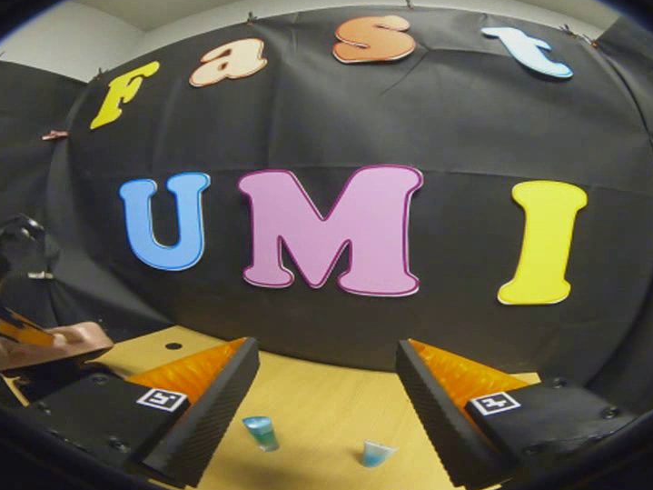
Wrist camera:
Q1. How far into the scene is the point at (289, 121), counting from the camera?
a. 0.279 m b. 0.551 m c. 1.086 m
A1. b

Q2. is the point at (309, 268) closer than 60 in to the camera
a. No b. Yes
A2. b

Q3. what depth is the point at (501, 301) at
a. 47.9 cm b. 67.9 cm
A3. a

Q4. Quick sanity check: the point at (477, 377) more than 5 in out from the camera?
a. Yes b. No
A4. b

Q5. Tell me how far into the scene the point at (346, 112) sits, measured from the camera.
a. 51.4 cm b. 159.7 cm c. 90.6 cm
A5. a

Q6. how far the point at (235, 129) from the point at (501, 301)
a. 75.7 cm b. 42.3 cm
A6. a

